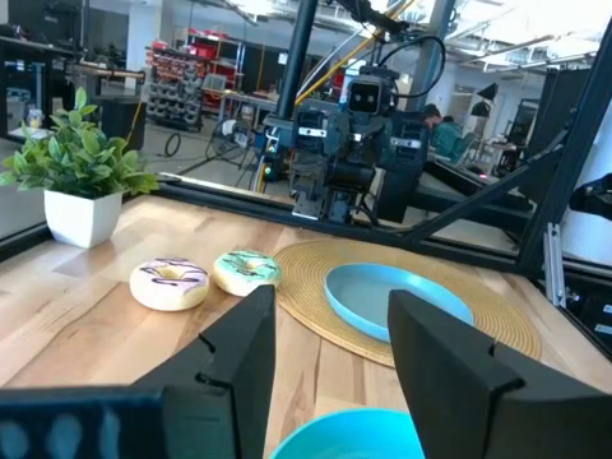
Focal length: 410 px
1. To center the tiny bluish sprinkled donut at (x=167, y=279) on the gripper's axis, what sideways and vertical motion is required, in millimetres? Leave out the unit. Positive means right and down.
-141, 125
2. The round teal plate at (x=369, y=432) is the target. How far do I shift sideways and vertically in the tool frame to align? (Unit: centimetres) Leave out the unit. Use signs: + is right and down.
3.7, 17.1
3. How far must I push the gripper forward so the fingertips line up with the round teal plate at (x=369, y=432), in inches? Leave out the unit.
4.9
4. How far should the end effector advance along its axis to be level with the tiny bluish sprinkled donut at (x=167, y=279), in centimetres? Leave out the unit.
26.8
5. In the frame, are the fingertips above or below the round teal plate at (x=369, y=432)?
above
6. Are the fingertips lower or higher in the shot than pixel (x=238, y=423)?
higher
